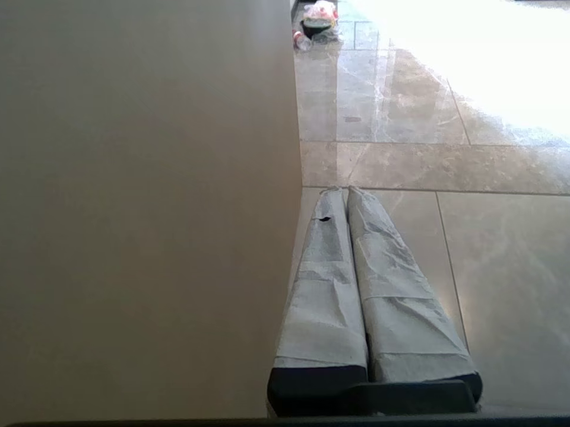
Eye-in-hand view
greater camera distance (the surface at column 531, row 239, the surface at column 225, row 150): The surface at column 531, row 239
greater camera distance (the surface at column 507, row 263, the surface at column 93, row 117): The surface at column 507, row 263
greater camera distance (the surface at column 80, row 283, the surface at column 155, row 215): The surface at column 155, row 215
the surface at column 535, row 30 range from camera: 78.4 inches
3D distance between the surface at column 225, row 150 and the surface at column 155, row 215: 6.6 inches
